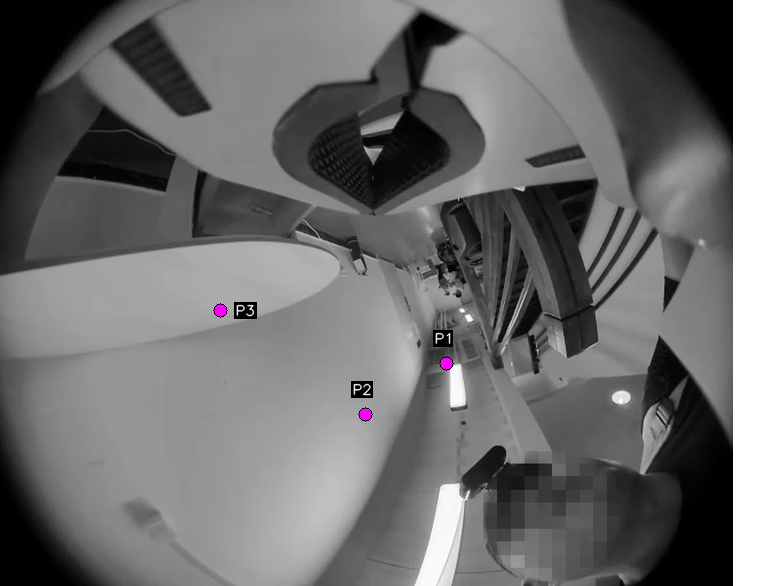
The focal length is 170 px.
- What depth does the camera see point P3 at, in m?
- ~0.40 meters.
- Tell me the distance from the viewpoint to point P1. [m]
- ~3.22 meters.
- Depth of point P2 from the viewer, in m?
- ~1.23 meters.
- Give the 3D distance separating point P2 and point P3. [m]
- ~1.29 meters.
